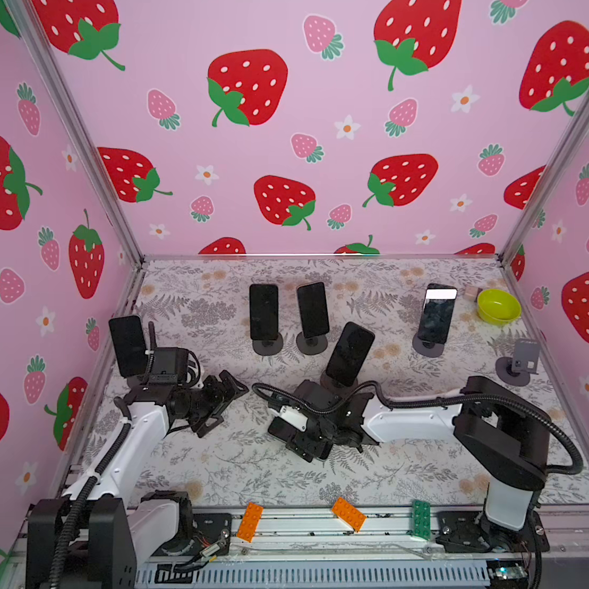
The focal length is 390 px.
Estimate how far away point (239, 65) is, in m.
0.845
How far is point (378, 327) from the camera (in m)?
1.072
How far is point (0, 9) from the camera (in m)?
0.720
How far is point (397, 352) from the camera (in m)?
1.022
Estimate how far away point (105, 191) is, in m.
1.041
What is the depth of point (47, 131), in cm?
81.4
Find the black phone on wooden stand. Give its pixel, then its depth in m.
(346, 359), 1.016 m
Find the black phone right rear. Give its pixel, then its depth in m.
(438, 303), 0.959 m
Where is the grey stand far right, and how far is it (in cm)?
(525, 360), 92.6 cm
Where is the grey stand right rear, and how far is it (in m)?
(429, 349), 1.022 m
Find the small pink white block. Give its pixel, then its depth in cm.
(470, 291), 112.0 cm
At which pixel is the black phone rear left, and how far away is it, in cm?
(264, 306), 95.2 cm
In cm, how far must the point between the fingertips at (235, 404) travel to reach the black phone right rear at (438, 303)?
54.4
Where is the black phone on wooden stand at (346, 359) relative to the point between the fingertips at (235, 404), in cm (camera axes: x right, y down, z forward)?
26.4, -7.1, 16.2
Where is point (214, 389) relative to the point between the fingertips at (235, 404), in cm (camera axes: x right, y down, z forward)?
-2.5, -5.5, -8.9
